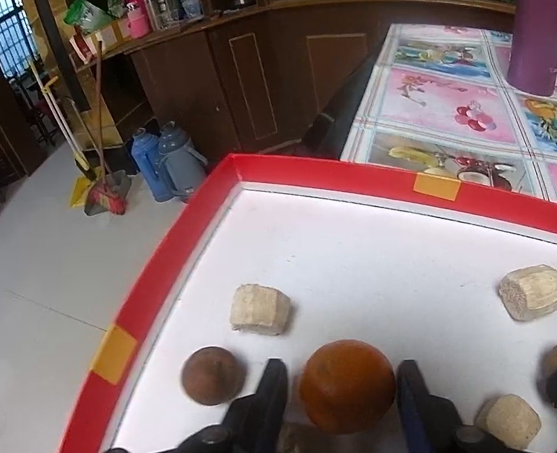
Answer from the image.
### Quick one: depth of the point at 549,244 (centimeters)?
approx. 16.0 cm

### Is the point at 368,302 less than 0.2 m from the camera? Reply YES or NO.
YES

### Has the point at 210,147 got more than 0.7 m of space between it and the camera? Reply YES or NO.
YES

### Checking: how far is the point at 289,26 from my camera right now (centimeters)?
approx. 120.1 cm

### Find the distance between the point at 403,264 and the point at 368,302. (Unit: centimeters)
approx. 3.0 cm

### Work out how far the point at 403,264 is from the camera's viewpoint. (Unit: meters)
approx. 0.169 m

